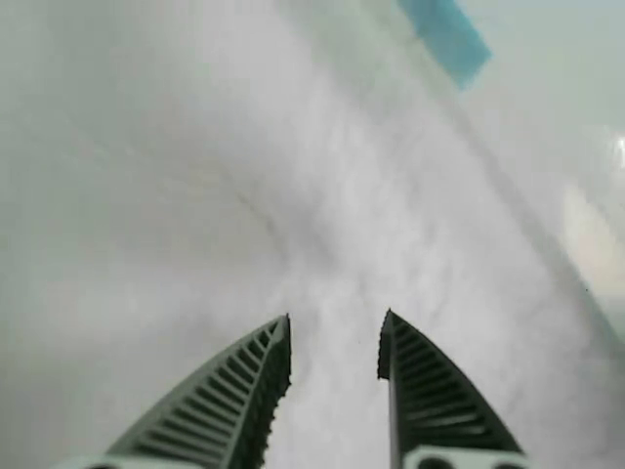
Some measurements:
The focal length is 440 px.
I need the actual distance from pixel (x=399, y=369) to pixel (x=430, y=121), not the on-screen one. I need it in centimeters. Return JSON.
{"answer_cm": 9.8}
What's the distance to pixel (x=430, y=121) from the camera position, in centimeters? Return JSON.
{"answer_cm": 16.3}
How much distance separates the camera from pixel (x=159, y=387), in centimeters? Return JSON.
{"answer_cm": 16.8}
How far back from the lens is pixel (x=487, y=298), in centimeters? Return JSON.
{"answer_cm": 16.7}
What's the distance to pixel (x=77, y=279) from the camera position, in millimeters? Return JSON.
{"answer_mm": 167}
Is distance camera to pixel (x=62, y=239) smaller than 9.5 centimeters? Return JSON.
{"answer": false}
